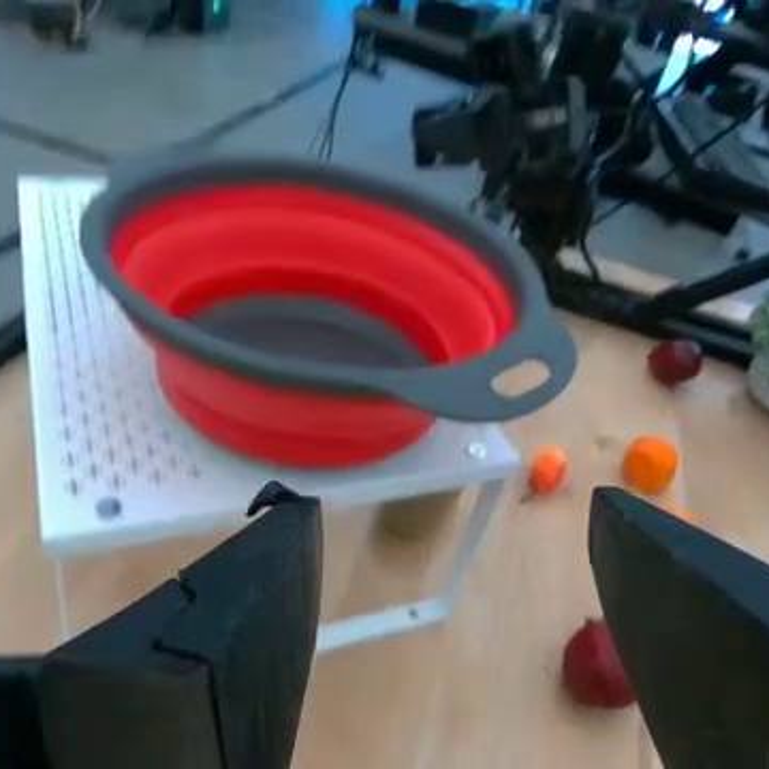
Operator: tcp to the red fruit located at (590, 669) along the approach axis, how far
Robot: about 211 mm
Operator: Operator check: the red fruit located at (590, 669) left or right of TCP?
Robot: right
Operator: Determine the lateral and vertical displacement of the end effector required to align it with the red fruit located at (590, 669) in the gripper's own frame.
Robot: right 101 mm; down 220 mm
